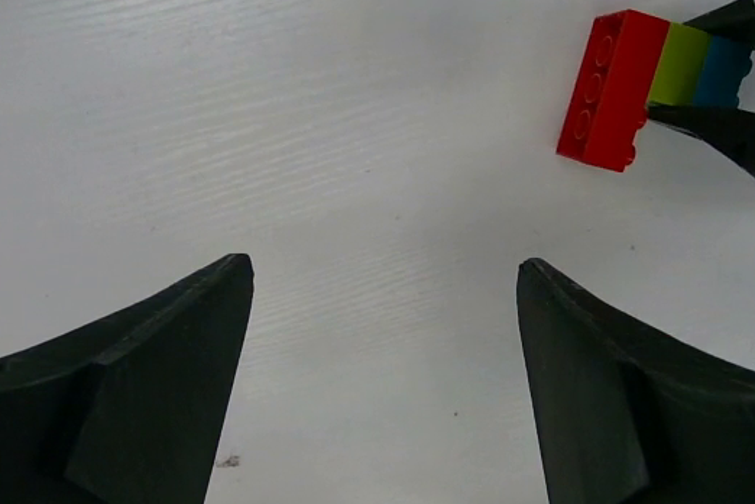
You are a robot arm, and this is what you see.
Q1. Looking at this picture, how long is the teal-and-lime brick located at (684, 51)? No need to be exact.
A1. 3 centimetres.

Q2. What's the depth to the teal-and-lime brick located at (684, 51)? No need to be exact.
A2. 23 centimetres.

